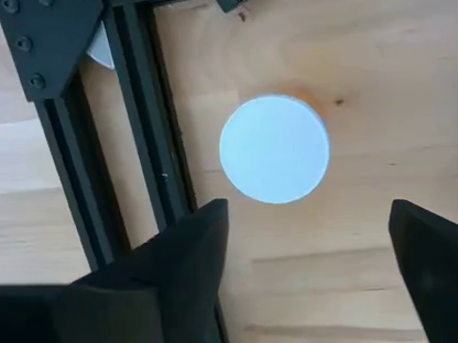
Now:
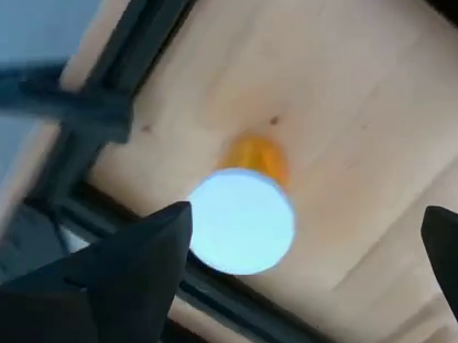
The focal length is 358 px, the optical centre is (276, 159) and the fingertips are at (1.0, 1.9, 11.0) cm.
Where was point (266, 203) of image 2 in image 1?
[307, 153]
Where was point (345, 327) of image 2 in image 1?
[232, 294]
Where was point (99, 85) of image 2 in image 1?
out of view
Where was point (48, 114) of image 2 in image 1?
out of view
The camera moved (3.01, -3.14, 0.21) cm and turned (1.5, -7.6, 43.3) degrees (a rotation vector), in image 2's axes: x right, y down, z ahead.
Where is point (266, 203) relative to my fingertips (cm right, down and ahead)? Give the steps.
In image 1: (307, 153)
Lens distortion: small
Without the rotation = (307, 153) rotated by (-1.5, 7.6, -43.3) degrees = (342, 124)
Parallax in y = 124 − 203 = -79 px
Pixels from centre = 124 − 159 = -35 px
Depth = (focal length × move down − pixels from centre × move ahead) ÷ parallax = (358 × (-3.14) − (-35) × 0.21) ÷ (-79) = (-1124.12 − (-7.35)) ÷ (-79) = -1116.77 ÷ (-79) = 14.1 cm
Right of the camera = (x − centre x) × depth ÷ focal length = (266 − 276) × 14.1 ÷ 358 = -0.4 cm
Down from the camera = (y − centre y) × depth ÷ focal length = (203 − 159) × 14.1 ÷ 358 = 1.7 cm
From the fingertips = (right, down, depth) − fingertips = (-0.4, 1.7, 14.1) − (1.0, 1.9, 11.0) = (-1.4, -0.2, 3.1) cm
Between the fingers? no
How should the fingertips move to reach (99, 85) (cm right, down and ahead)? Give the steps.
In image 1: out of view, so can't triangulate
Estimated depth ≈ 17.1 cm
Right of the camera = (x − centre x) × depth ÷ focal length = (99 − 276) × 17.1 ÷ 358 = -8.5 cm
Down from the camera = (y − centre y) × depth ÷ focal length = (85 − 159) × 17.1 ÷ 358 = -3.5 cm
From the fingertips = (right, down, depth) − fingertips = (-8.5, -3.5, 17.1) − (1.0, 1.9, 11.0) = (-9.5, -5.4, 6.1) cm
Between the fingers? no
